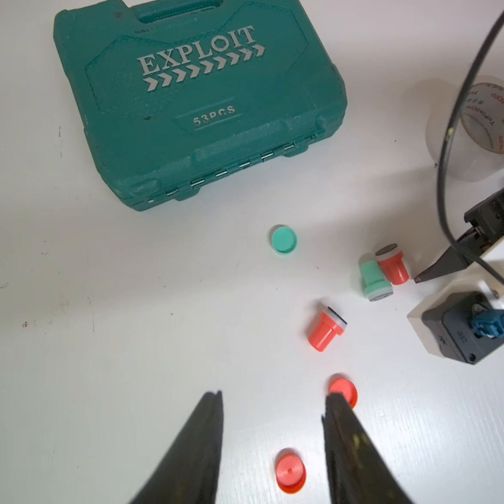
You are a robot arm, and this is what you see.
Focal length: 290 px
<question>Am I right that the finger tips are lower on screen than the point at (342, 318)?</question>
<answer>Yes.</answer>
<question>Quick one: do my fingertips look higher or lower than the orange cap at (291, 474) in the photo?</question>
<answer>The fingertips are higher in the photo.</answer>
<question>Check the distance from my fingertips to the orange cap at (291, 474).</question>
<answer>Close to 21 centimeters.</answer>
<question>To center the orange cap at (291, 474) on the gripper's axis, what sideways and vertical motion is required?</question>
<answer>Go 1 centimeter right and 19 centimeters down.</answer>
